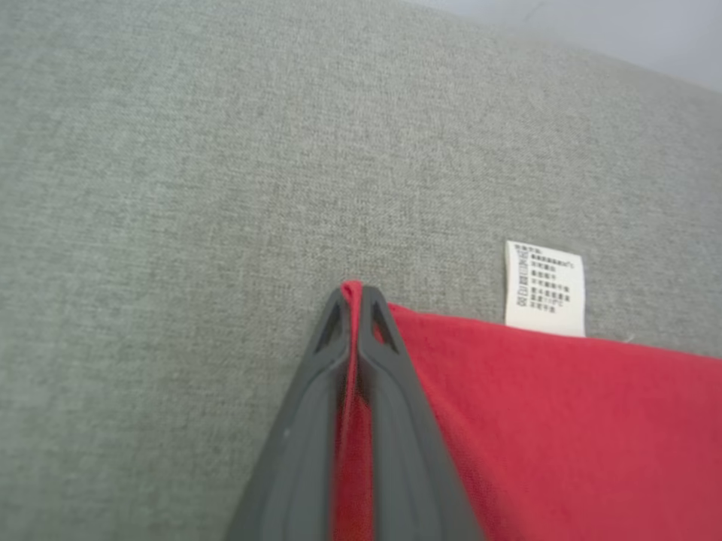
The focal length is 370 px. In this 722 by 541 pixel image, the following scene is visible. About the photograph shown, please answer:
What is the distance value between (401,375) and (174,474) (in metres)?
0.051

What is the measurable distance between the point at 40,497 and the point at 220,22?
6.00 inches

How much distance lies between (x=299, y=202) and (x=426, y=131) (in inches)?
2.06

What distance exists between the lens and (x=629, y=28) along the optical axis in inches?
12.87

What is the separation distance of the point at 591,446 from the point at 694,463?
0.032 m

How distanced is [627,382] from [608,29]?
0.375 metres

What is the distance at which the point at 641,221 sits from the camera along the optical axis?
12.6cm

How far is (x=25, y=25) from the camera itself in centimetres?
11.3

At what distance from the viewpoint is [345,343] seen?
0.262ft

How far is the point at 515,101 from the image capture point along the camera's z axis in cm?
14.0

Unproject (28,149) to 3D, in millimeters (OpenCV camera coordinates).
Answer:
(-93, -34, 95)

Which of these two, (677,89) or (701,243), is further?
(677,89)

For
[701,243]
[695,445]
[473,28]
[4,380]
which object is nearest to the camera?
[4,380]

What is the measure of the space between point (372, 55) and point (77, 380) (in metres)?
0.139

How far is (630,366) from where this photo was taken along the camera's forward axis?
10.2 centimetres

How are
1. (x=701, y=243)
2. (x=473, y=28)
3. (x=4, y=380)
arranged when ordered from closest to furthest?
(x=4, y=380) < (x=701, y=243) < (x=473, y=28)

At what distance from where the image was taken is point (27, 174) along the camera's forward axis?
0.303ft

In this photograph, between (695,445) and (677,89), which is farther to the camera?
(677,89)

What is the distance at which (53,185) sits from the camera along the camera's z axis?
92mm

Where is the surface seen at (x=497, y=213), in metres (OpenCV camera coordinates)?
(0.042, -0.018, 0.115)

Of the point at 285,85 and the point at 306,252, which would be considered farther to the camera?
the point at 285,85

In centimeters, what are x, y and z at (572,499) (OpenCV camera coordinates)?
(4.9, 5.3, 8.6)

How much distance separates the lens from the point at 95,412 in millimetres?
76
